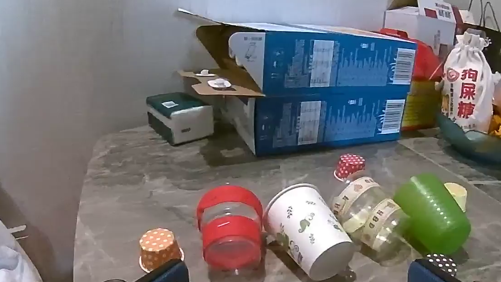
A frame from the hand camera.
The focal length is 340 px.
Q1. Along the camera's left-right direction, which way would the white printed paper cup at (308, 236) have to move to get farther from the green plastic cup at (431, 213): right or left?
(1) right
(2) left
A1. (2) left

Q2. Measured horizontally, which is nearer the left border of the photo: the white printed paper cup at (308, 236) or the green plastic cup at (431, 213)?
(1) the green plastic cup
(2) the white printed paper cup
A2. (2) the white printed paper cup

